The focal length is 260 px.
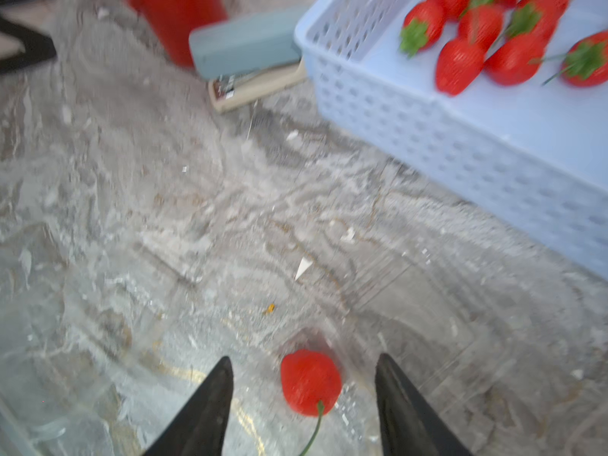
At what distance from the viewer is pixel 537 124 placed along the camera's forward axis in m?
0.234

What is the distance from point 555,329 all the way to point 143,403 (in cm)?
32.7

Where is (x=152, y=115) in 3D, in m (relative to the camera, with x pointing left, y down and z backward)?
(0.186, -0.129, -0.316)

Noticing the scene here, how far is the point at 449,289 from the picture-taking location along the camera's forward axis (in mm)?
205

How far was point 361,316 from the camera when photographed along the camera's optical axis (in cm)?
21.0

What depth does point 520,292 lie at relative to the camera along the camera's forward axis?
0.647 feet

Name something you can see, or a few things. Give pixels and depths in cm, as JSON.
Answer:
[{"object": "strawberry", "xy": [309, 379], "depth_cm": 17.2}]

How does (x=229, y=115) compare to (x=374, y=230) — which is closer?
(x=374, y=230)

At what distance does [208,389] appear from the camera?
0.076 metres

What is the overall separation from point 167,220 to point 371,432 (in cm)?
25.1

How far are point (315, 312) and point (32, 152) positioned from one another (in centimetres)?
40.6

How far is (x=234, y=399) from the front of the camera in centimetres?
8.4

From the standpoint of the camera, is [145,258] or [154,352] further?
[145,258]

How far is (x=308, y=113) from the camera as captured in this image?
28.1 cm

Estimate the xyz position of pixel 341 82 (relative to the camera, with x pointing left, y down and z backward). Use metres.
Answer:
(-0.031, -0.114, -0.213)

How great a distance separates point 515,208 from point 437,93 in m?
0.132

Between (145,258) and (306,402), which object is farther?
(145,258)

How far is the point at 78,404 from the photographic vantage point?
223 mm
